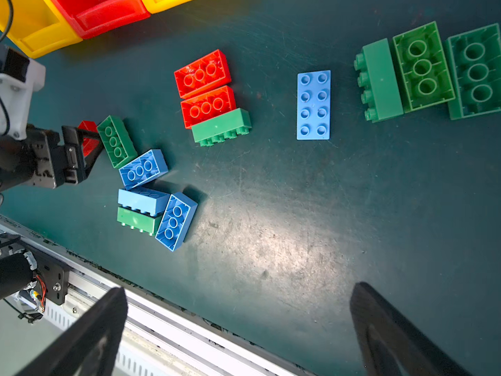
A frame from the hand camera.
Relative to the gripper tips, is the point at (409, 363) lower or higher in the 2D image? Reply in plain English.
In the 2D image, the point at (409, 363) appears lower than the gripper tips.
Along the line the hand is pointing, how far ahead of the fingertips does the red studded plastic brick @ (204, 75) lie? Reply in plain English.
The forward distance from the fingertips along the tool axis to the red studded plastic brick @ (204, 75) is 232mm.
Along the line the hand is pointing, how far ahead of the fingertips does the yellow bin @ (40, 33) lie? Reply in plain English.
The forward distance from the fingertips along the tool axis to the yellow bin @ (40, 33) is 325mm.
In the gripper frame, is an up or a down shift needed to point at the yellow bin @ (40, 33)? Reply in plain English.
For pointing at the yellow bin @ (40, 33), the required vertical shift in the end effector's frame is up.
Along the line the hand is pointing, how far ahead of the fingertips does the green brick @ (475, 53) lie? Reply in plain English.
The forward distance from the fingertips along the tool axis to the green brick @ (475, 53) is 147mm.
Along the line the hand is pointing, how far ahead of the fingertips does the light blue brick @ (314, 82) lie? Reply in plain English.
The forward distance from the fingertips along the tool axis to the light blue brick @ (314, 82) is 184mm.
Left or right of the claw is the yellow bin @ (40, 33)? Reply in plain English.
Relative to the gripper, the yellow bin @ (40, 33) is on the left.
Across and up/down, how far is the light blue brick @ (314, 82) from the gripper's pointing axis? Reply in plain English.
The in-plane displacement from the gripper axis to the light blue brick @ (314, 82) amounts to 88mm to the right and 51mm up.
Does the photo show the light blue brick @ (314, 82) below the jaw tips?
No.
